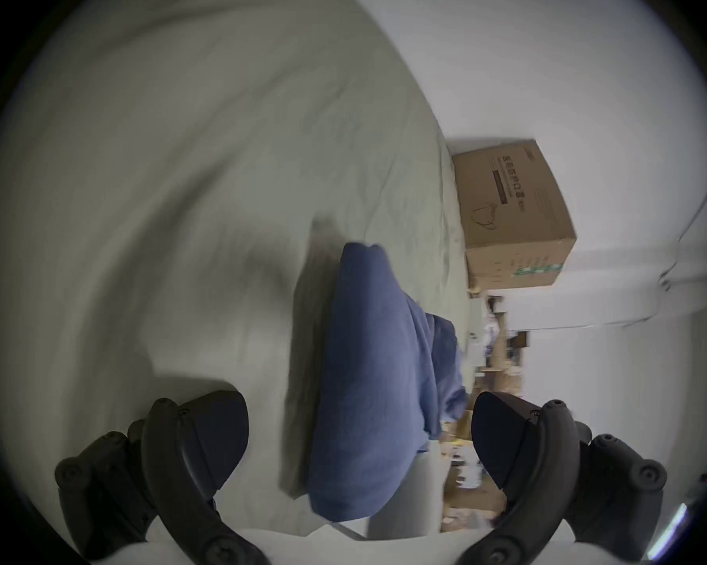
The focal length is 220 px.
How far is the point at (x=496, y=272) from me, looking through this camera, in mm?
Relative to the camera, the point at (x=496, y=272) sits at a depth of 941 mm.
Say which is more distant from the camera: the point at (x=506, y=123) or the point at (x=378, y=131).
Looking at the point at (x=506, y=123) and the point at (x=378, y=131), the one further back is the point at (x=506, y=123).
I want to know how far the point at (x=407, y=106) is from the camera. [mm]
From the lens, the point at (x=407, y=106) is about 358 mm away.
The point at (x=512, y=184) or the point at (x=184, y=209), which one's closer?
Comparing the point at (x=184, y=209) with the point at (x=512, y=184), the nearer to the camera is the point at (x=184, y=209).
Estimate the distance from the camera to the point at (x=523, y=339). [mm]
The depth at the point at (x=523, y=339) is 2418 mm.
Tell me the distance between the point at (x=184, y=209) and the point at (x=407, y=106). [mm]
The estimated distance from the point at (x=407, y=106) to the point at (x=184, y=209) is 470 mm.
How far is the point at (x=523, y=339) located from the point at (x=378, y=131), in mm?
The estimated distance from the point at (x=378, y=131) to the point at (x=523, y=339) is 3304 mm.
